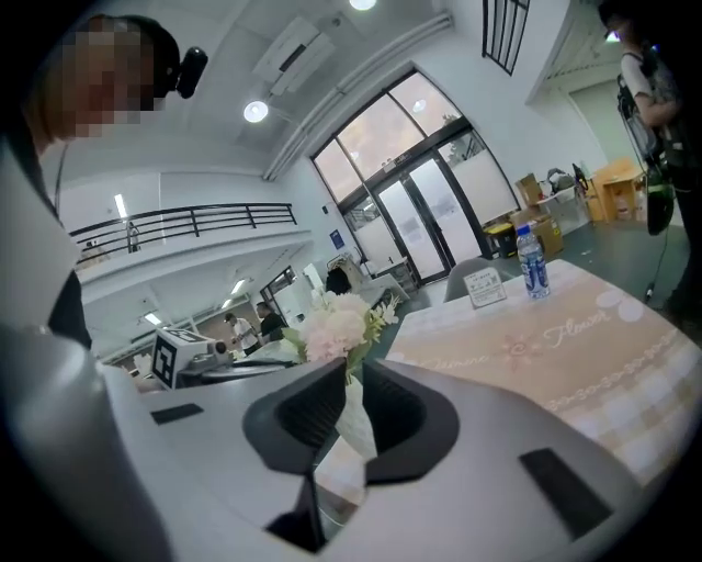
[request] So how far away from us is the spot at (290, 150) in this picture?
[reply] The camera is 375 centimetres from the spot at (290, 150).
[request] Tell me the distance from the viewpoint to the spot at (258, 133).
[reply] About 354 centimetres from the camera.
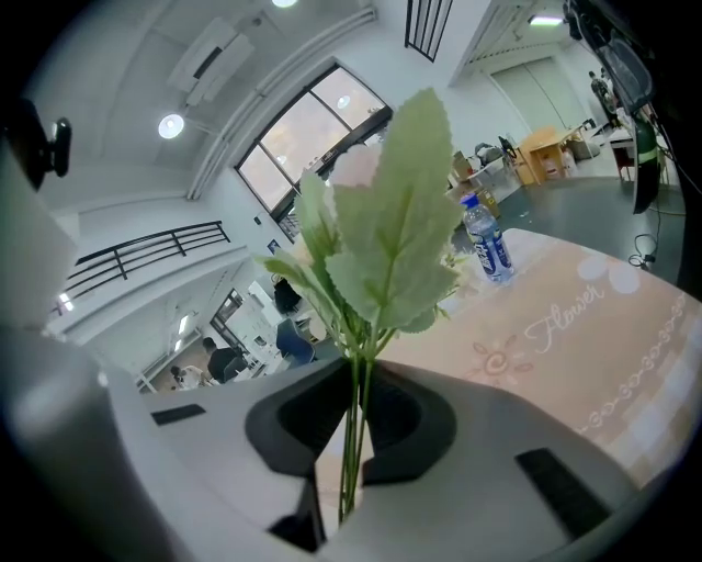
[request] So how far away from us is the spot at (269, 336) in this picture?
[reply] The camera is 414 centimetres from the spot at (269, 336).
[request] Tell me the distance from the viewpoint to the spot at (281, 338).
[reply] About 159 centimetres from the camera.
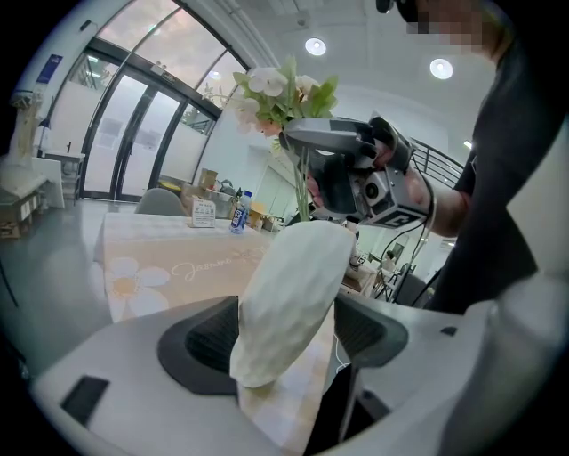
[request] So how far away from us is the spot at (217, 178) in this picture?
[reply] The camera is 339 centimetres from the spot at (217, 178).
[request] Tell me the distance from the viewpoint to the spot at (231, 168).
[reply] About 362 centimetres from the camera.
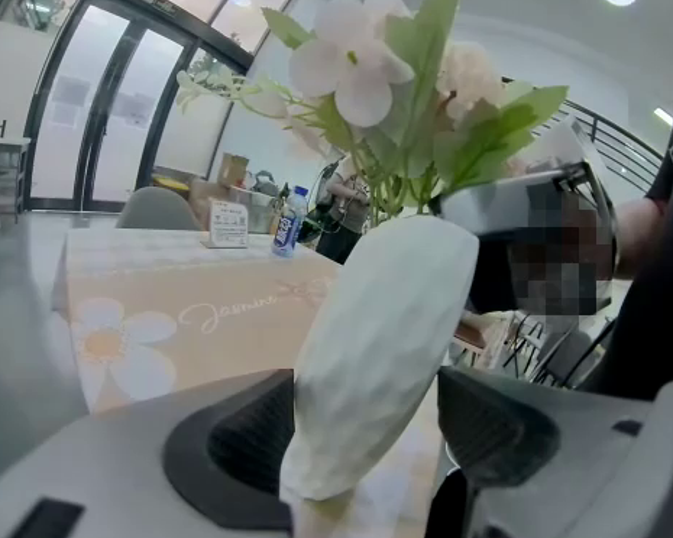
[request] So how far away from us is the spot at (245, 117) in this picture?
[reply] The camera is 296 centimetres from the spot at (245, 117).
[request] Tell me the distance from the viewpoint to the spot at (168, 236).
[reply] About 48 centimetres from the camera.
